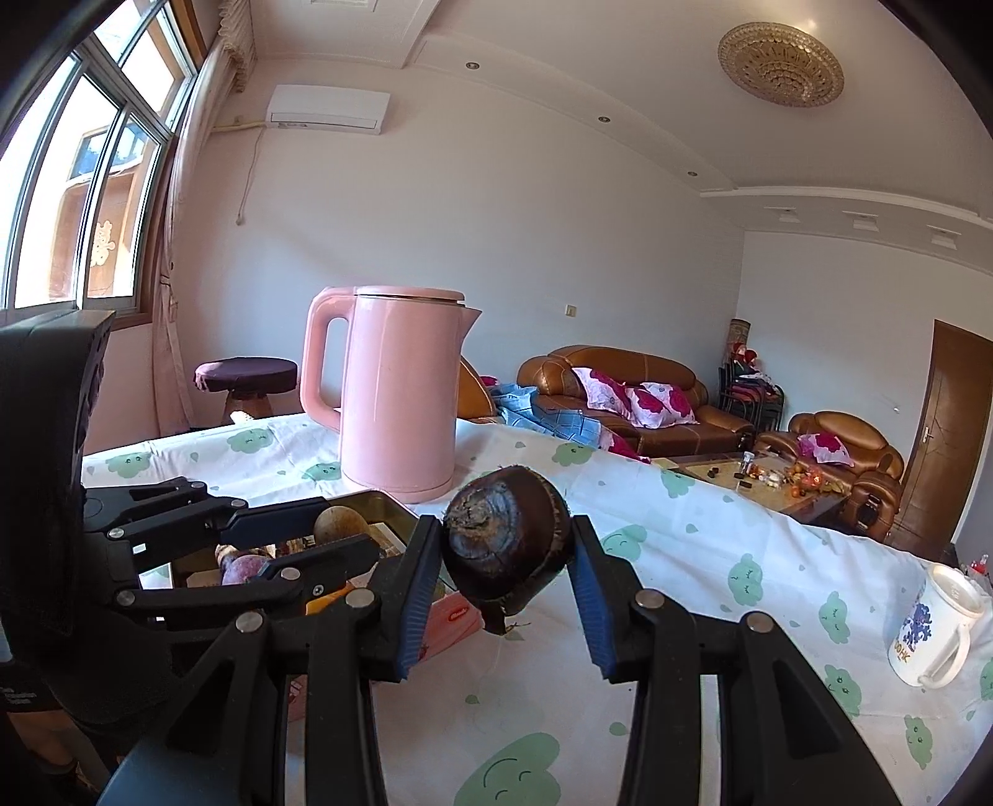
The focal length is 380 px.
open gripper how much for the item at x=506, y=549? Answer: The item at x=506, y=549 is approximately 4.2 centimeters in width.
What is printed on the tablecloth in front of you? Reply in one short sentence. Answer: It has green cartoon shapes, some with smiling faces, on a white background.
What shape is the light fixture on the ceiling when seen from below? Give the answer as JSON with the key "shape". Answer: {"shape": "round"}
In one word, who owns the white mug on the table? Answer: Unknown
